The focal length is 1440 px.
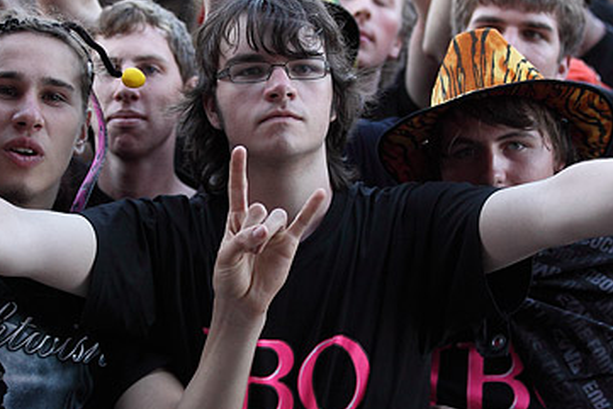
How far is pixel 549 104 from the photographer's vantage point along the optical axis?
11.6 ft

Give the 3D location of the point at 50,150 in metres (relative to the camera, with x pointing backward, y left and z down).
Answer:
(-3.15, 0.57, -0.12)

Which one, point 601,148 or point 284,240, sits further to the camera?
point 601,148

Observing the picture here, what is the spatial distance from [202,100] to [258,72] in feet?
0.78

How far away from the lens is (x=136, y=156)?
153 inches

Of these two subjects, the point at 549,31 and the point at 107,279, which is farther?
the point at 549,31

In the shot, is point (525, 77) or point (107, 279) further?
point (525, 77)

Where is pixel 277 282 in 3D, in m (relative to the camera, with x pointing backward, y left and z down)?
(-2.57, 0.05, 0.14)

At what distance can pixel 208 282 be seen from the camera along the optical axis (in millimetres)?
2915

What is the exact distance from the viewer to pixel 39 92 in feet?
10.5

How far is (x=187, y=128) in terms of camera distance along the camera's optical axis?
10.8ft

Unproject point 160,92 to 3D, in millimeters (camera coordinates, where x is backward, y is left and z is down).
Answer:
(-3967, 405, -311)

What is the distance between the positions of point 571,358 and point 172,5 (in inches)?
118

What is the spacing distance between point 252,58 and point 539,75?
3.03ft

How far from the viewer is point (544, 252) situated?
332 cm

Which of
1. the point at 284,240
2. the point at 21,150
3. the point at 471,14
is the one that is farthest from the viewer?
the point at 471,14

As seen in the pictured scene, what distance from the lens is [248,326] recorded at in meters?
2.58

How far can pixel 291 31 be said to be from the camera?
3.02 meters

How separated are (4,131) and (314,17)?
724 millimetres

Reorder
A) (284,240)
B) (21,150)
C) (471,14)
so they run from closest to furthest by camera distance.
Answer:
(284,240)
(21,150)
(471,14)

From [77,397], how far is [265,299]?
635 millimetres

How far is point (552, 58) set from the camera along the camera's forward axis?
411 cm

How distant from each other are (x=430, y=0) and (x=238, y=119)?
5.12 feet
